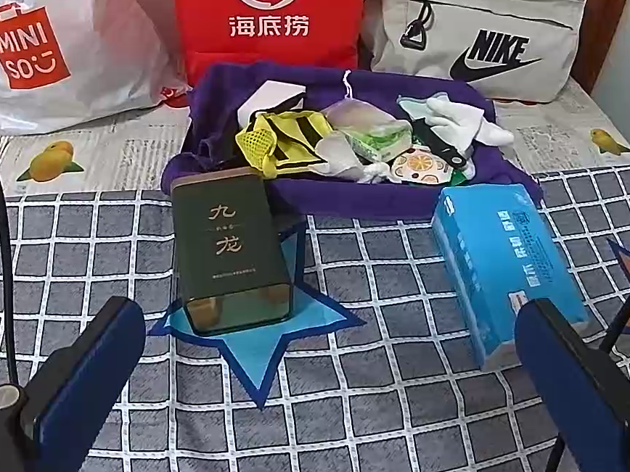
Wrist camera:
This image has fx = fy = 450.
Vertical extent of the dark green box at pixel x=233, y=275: 0.060 meters
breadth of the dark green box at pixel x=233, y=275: 0.078 meters
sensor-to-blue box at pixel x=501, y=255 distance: 0.334 meters
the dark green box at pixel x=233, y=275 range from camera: 0.302 meters
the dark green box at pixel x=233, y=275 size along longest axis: 0.130 meters
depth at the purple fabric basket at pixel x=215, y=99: 0.512 meters
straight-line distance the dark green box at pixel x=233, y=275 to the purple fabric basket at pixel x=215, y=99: 0.271 meters
